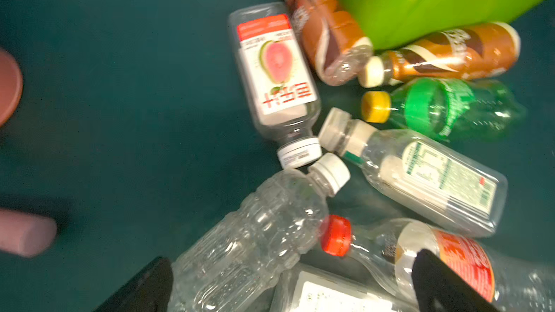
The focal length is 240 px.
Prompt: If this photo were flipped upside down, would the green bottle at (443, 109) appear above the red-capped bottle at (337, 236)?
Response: no

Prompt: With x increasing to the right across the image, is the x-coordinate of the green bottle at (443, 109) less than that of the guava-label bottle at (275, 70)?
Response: no

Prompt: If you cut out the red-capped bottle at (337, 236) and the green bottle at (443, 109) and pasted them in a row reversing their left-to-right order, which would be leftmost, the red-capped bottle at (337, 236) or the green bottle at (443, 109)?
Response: the green bottle

